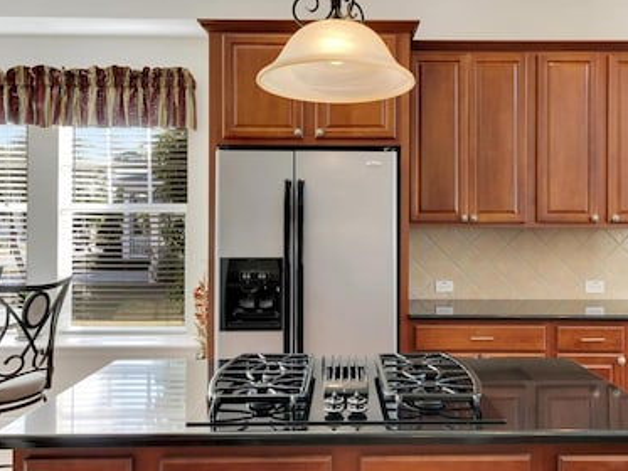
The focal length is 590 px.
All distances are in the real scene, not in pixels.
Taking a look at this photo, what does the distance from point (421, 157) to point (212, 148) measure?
3.92 ft

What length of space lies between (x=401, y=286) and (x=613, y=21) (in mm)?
2210

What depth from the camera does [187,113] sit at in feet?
12.9

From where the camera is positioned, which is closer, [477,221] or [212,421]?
[212,421]

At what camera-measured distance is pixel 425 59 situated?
340cm

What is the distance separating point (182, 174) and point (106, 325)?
1.18m

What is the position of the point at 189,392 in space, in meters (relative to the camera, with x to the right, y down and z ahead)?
(-0.34, 0.43, 1.65)

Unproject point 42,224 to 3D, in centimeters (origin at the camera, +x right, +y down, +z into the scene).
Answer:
(-184, -8, 412)

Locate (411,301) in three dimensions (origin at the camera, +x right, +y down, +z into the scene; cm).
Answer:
(62, 41, 368)

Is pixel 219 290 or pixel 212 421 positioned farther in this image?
pixel 219 290

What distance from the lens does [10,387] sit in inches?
106

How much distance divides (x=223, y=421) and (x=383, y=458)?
0.38 metres

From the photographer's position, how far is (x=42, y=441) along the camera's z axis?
1329mm

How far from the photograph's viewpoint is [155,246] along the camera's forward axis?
4173mm

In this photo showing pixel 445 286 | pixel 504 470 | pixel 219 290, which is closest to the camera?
pixel 504 470

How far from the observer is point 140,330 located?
4.20 metres

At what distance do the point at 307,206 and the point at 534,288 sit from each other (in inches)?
66.2

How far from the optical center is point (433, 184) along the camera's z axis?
3.42 metres

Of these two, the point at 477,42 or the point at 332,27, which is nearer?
the point at 332,27

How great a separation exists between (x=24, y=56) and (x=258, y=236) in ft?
7.41

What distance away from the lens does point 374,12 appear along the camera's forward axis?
3635 millimetres

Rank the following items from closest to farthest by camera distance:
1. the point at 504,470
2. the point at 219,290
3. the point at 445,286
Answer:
the point at 504,470, the point at 219,290, the point at 445,286

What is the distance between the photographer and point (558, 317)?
3.14m
